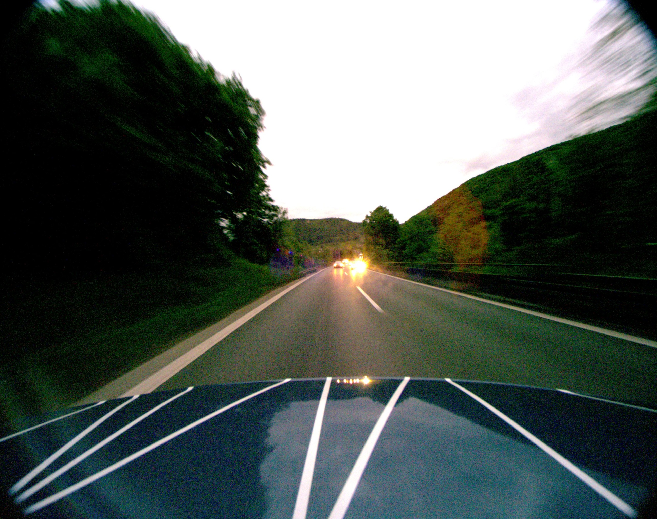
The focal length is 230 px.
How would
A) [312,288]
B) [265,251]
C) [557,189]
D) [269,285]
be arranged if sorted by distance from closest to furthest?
[269,285], [312,288], [265,251], [557,189]

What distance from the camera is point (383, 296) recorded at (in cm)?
982

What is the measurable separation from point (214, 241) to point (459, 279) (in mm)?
15561

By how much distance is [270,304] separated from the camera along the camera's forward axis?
8.76 meters

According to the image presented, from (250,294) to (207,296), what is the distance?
1730mm

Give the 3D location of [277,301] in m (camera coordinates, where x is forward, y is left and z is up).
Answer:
(9.39, 2.15, -1.61)

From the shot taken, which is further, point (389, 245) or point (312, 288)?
point (389, 245)

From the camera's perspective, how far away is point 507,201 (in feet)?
145

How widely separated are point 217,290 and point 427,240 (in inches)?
1724

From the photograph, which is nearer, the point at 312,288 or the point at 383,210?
the point at 312,288

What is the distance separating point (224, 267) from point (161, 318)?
1017cm

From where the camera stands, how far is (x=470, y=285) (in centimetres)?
931

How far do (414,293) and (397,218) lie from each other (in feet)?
195

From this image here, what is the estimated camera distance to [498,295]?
7706 millimetres

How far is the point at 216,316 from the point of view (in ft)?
21.6

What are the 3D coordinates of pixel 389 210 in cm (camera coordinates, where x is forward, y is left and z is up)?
(7010, -1826, 1571)

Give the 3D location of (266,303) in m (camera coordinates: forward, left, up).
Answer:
(9.08, 2.51, -1.62)

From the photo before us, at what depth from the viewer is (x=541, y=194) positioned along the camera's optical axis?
143 feet

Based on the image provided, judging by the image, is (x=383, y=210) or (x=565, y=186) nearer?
(x=565, y=186)

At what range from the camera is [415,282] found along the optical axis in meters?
15.2

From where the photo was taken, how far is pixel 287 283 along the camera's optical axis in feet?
53.7

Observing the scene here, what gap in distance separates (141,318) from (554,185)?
61.1 meters

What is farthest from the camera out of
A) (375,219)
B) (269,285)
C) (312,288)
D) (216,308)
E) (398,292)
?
(375,219)
